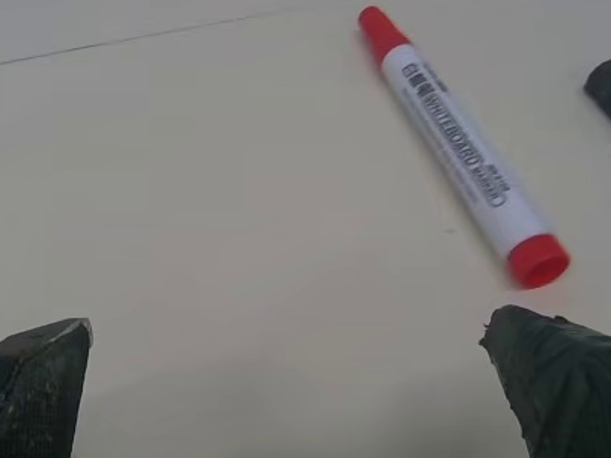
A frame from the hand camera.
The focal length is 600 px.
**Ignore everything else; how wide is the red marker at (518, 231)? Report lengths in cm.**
1.5 cm

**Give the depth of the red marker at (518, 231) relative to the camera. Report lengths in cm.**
16.1 cm

